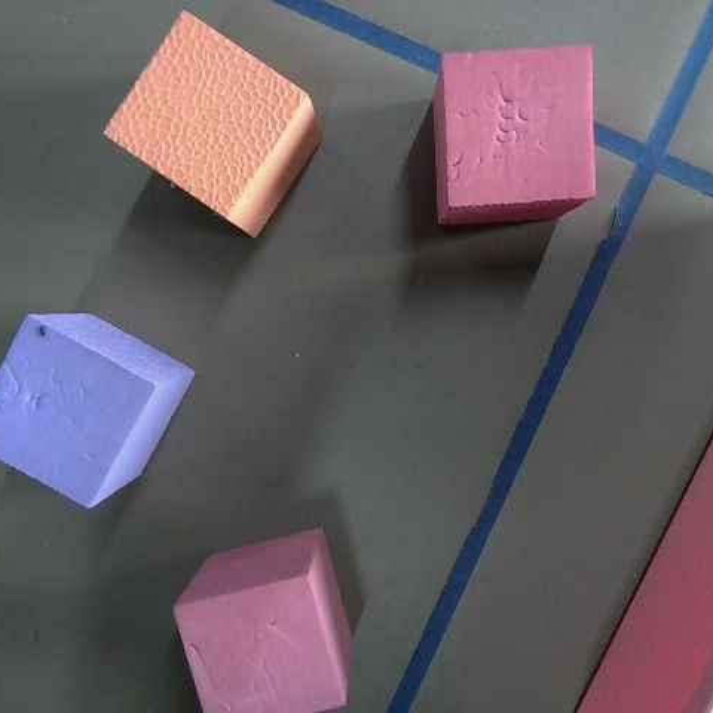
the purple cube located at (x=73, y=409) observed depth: 28.3 cm.
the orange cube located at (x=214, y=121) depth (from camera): 27.5 cm.
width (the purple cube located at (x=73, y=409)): 7.7 cm.
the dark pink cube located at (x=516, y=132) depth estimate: 27.7 cm.
